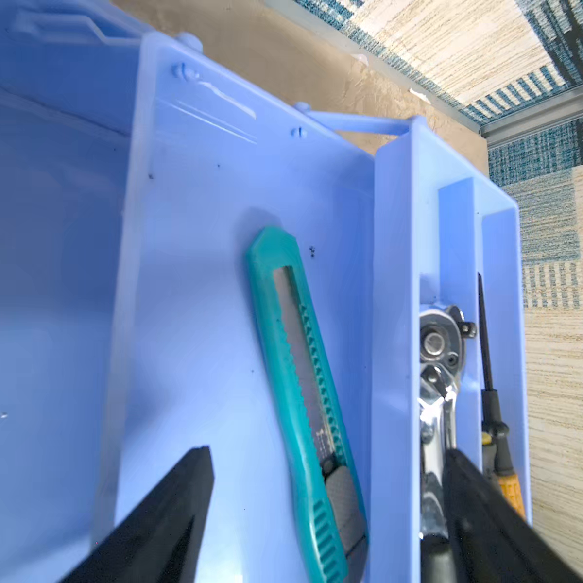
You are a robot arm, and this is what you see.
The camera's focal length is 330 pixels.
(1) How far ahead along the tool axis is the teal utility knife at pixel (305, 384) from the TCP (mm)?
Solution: 44 millimeters
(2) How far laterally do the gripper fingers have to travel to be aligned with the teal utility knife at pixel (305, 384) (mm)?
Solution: 7 millimeters left
